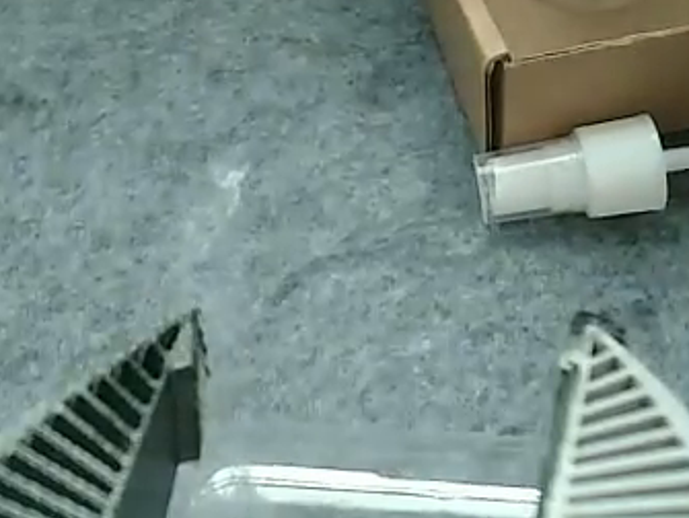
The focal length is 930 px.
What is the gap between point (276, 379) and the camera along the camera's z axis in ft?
0.73

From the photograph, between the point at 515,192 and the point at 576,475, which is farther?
the point at 515,192

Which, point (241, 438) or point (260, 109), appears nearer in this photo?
point (241, 438)

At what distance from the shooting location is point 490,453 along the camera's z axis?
0.21m

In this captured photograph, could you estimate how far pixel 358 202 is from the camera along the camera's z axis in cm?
24.7

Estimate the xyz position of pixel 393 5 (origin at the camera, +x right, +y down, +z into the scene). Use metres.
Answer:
(0.015, -0.078, 0.284)

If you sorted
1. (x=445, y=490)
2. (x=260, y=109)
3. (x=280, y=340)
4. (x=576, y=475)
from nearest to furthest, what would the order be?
(x=576, y=475) → (x=445, y=490) → (x=280, y=340) → (x=260, y=109)

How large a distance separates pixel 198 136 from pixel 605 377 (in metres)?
0.17

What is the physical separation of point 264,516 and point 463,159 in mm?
106

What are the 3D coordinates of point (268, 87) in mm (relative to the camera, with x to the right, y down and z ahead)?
(-22, -51, 272)

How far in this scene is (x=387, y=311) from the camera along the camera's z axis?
22.9 centimetres

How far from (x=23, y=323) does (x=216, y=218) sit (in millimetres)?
58

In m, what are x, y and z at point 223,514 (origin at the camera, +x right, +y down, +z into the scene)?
(-0.027, 0.056, 0.207)

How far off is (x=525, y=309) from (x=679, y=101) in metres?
0.06

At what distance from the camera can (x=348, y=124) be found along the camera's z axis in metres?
0.26

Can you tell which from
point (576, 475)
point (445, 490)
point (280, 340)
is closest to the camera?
point (576, 475)

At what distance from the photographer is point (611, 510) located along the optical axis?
9.4cm

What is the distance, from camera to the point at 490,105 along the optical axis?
22.5 cm

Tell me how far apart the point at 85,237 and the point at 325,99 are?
7.9 cm

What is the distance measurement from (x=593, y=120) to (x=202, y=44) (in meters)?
0.12

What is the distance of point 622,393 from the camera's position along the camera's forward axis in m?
0.11

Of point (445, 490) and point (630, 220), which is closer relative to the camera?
point (445, 490)

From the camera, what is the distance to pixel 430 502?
0.20 meters
